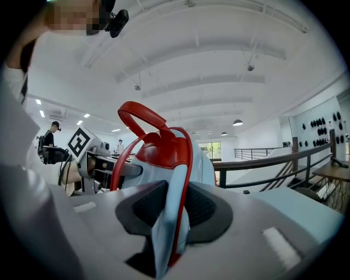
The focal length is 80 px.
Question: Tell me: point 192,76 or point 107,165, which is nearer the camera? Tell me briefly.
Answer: I'd say point 107,165.

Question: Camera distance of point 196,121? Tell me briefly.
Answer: 6.89m from the camera.

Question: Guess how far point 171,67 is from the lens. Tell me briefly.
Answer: The camera is 2.35m from point 171,67.

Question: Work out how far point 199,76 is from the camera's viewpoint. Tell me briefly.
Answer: Somewhere near 2.83m.

